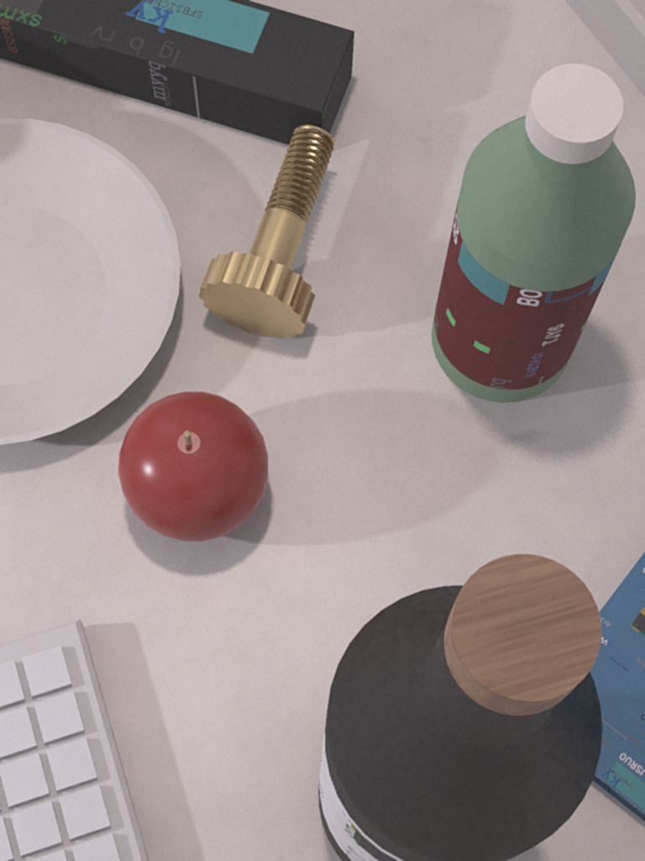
more remote of the bolt at (264,272) and the bottle at (464,719): bolt
d(the bolt at (264,272), the bottle at (464,719)) (inches): 12
viewer distance to the spot at pixel (547,552) (inches): 24
depth to the spot at pixel (53,752) (inches): 22
the spot at pixel (485,300) depth (from camera) (inches): 22
3D dist the spot at pixel (557,408) to the spot at pixel (106,196) (inches): 9
depth to the spot at pixel (187,52) (inches): 25
